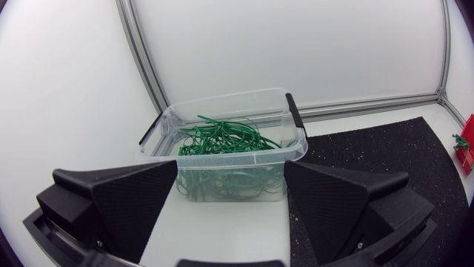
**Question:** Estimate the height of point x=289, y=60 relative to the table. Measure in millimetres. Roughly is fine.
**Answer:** 193 millimeters

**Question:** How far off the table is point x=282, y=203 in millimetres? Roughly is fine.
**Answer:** 0 millimeters

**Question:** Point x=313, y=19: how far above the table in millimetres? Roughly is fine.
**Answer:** 309 millimeters

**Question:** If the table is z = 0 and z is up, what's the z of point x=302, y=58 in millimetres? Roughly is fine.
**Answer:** 195 millimeters

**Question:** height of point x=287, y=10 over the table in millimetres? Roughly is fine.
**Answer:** 339 millimeters

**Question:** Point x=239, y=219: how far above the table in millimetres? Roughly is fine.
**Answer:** 0 millimeters

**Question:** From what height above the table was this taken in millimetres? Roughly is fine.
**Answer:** 327 millimeters

